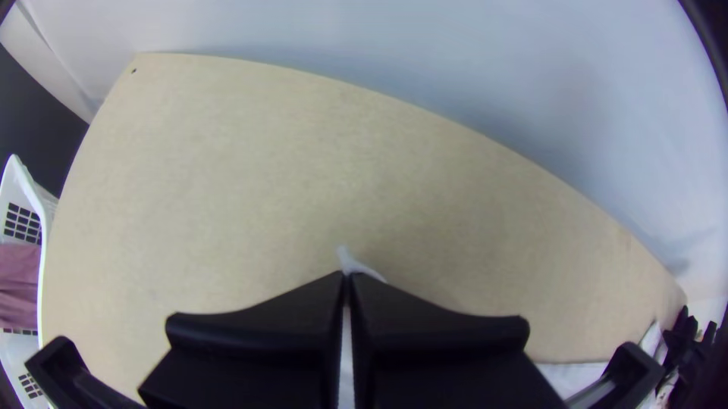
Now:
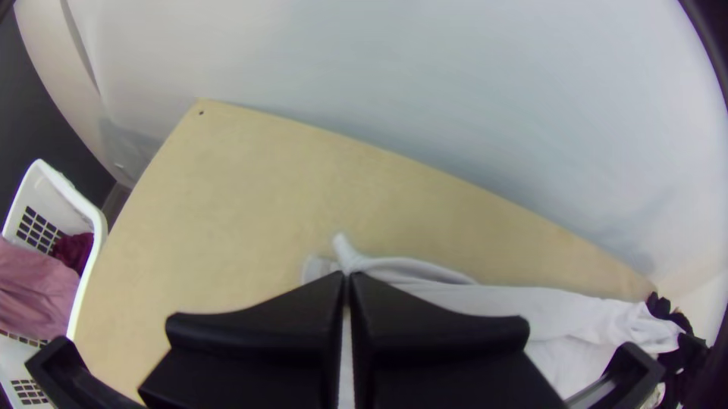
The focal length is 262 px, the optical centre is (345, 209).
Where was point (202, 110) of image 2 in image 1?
[135, 68]
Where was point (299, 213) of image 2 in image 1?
[225, 208]
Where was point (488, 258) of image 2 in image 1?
[534, 283]
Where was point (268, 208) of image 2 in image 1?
[184, 200]
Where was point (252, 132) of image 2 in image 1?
[181, 85]
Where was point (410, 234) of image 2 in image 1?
[411, 245]
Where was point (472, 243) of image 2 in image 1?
[514, 259]
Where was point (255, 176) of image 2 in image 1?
[174, 149]
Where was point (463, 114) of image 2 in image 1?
[513, 36]
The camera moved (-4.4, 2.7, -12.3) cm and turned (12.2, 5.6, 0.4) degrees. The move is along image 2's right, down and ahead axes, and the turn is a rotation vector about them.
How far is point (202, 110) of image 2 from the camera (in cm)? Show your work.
In image 1: (135, 68)
Lens distortion: too large to triangulate
Depth by eye ≈ 31.4 cm
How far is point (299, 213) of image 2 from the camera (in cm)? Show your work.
In image 1: (225, 208)
Lens distortion: too large to triangulate
Depth by eye ≈ 26.5 cm
